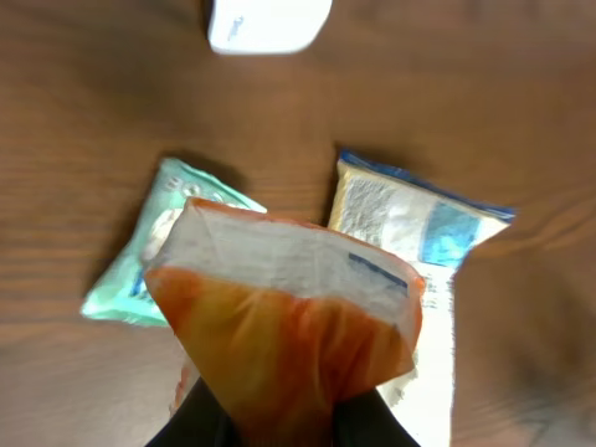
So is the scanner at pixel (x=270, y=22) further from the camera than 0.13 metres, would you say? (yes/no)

yes

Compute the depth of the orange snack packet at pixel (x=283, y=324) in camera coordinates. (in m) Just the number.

0.068

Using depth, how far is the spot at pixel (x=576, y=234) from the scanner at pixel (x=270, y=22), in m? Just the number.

0.414

